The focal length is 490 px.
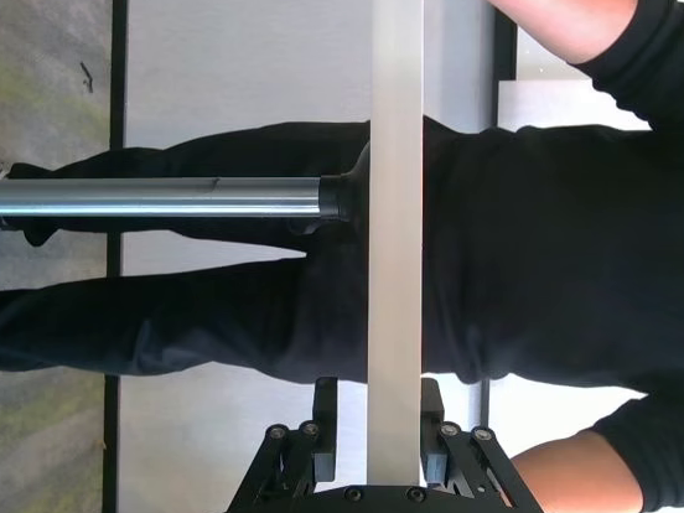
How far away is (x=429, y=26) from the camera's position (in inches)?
47.31

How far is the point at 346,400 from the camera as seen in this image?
1.218 metres

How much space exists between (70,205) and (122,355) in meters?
0.361

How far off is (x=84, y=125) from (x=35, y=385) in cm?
61.4

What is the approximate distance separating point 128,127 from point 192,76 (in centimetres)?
22.1

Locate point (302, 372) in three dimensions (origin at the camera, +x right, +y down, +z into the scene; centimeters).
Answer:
(-5.2, 15.5, 65.3)

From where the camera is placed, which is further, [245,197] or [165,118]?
[165,118]

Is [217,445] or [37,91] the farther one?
[217,445]

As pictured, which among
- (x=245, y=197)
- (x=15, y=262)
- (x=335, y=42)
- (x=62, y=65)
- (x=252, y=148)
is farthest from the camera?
(x=335, y=42)

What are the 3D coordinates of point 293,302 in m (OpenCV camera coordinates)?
(-0.064, 0.061, 0.641)

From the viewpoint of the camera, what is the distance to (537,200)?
0.538 meters

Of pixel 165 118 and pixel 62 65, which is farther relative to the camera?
pixel 165 118

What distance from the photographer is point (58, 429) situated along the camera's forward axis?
1106 mm

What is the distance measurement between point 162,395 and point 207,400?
0.407ft

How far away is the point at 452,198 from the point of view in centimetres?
57.5

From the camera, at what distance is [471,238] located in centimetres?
55.7

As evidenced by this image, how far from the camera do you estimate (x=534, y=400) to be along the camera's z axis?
1147 millimetres

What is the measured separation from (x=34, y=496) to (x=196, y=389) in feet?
1.333

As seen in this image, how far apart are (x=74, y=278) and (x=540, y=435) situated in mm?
1167

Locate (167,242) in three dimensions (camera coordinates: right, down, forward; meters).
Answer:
(-0.458, -0.037, 1.285)

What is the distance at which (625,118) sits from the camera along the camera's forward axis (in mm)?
1118

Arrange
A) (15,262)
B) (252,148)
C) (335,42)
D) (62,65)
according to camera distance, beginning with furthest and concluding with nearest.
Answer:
(335,42)
(62,65)
(15,262)
(252,148)

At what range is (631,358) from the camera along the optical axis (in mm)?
506
